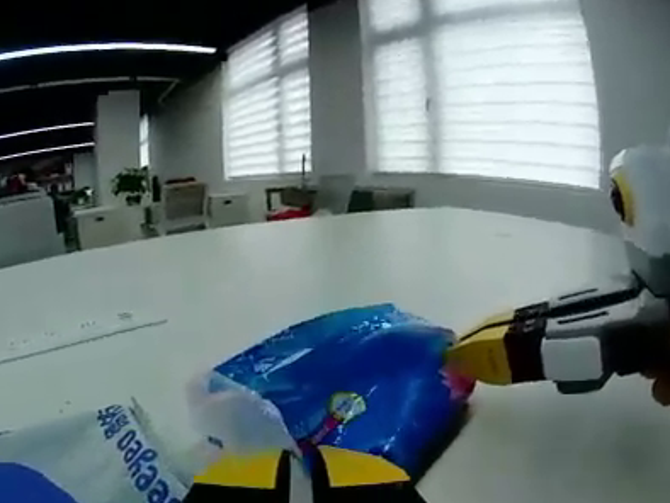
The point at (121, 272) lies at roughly 1.7 feet from the camera.
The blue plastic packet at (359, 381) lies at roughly 0.6 feet from the camera.
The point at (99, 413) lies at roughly 0.5 feet from the camera.
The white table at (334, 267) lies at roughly 1.8 feet from the camera.
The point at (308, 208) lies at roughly 8.6 feet from the camera.
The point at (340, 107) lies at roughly 9.0 feet from the camera.
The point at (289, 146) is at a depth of 10.8 feet.
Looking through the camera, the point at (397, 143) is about 8.1 feet away.
